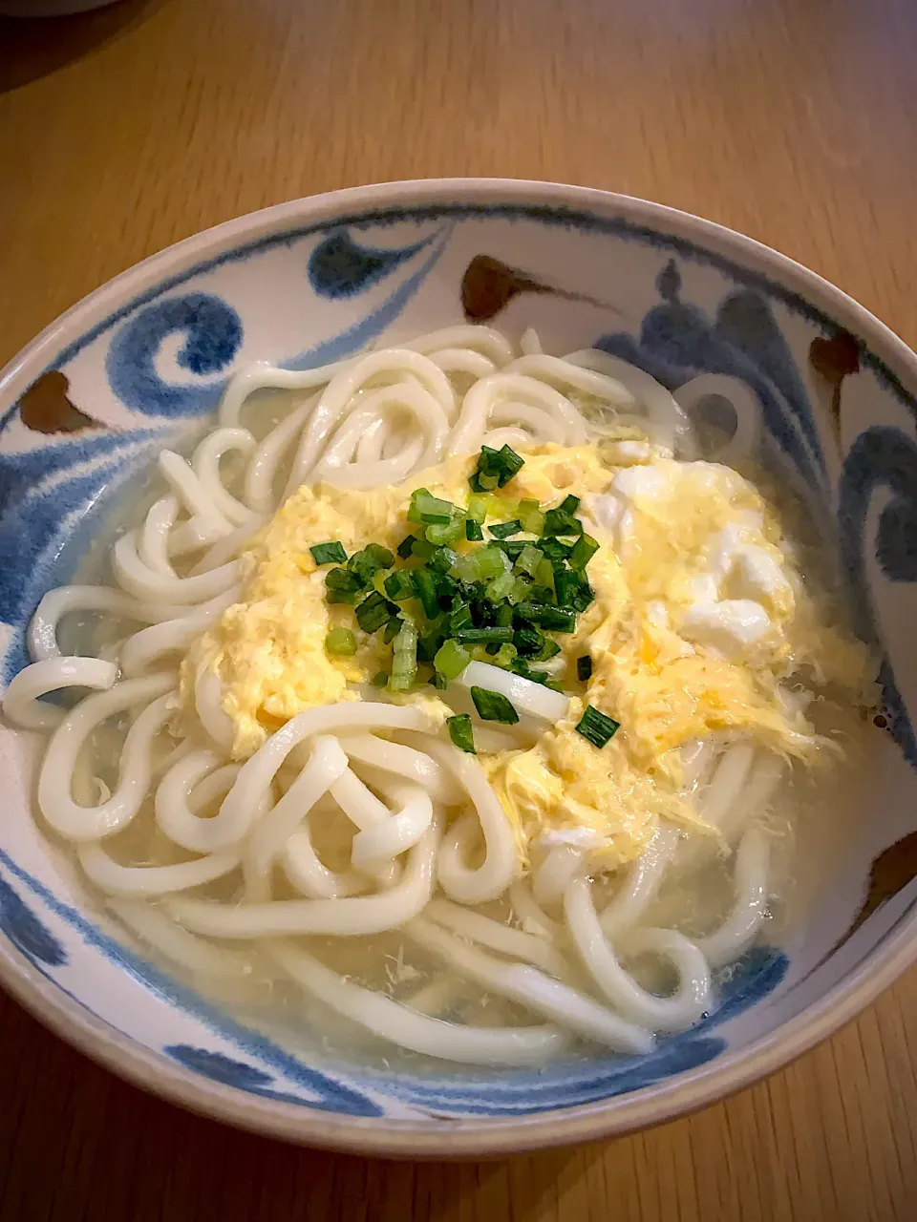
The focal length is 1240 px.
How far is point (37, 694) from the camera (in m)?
0.26
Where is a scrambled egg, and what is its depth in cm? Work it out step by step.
Location: (642, 634)
Edge pixels: (217, 624), (863, 649)
Size in pixels = sqrt((863 - 217)**2 + (649 - 624)**2) = 646 px
Actual size ~ 13.5 cm
Depth = focal length * actual size / size in pixels = 1240 * 13.5 / 646 = 25.9 cm
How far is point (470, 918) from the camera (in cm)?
24.1
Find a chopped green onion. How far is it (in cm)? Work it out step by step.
Location: (404, 658)
Edge pixels: (400, 690), (409, 620)
Size in pixels = sqrt((409 - 400)**2 + (690 - 620)**2) = 71 px
Actual size ~ 1.4 cm
Depth = focal length * actual size / size in pixels = 1240 * 1.4 / 71 = 24.5 cm
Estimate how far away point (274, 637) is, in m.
0.26
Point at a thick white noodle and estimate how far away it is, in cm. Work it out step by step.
Location: (419, 1023)
Edge pixels: (270, 952), (546, 1060)
Size in pixels = sqrt((546 - 270)**2 + (1060 - 952)**2) = 296 px
Actual size ~ 5.4 cm
Depth = focal length * actual size / size in pixels = 1240 * 5.4 / 296 = 22.6 cm
